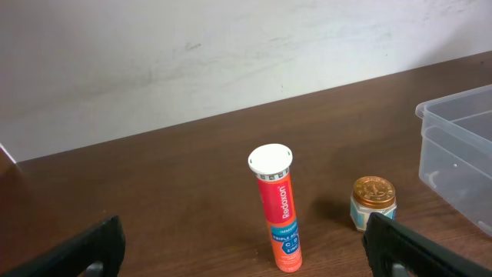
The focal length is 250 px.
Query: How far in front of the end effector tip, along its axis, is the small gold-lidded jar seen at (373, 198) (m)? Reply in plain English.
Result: Along the gripper's pointing direction, the small gold-lidded jar seen at (373, 198) lies ahead of the fingertips by 0.119 metres.
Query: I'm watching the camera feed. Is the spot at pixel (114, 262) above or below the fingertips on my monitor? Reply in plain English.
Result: The spot at pixel (114, 262) appears below the fingertips in the image.
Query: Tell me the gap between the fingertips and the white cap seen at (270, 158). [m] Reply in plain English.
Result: Straight-line range from the fingertips to the white cap seen at (270, 158): 0.090 metres.
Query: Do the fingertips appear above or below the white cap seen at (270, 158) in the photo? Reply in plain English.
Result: In the photo, the fingertips are below the white cap seen at (270, 158).
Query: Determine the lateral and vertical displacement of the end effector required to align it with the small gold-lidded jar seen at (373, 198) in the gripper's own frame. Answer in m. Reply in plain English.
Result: To line the gripper up with the small gold-lidded jar seen at (373, 198) in its own frame, it should move 0.122 metres right and 0.085 metres down.
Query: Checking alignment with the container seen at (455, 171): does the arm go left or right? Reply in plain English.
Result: Relative to the gripper, the container seen at (455, 171) is on the right.
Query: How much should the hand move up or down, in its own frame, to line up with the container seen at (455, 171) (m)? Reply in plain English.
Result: The up/down move of the end effector in its own frame that lines it up with the container seen at (455, 171) is 0.070 metres down.
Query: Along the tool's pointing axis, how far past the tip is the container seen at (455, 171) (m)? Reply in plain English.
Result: In the pointing direction, the distance still to close between the jaws and the container seen at (455, 171) is 0.143 metres.
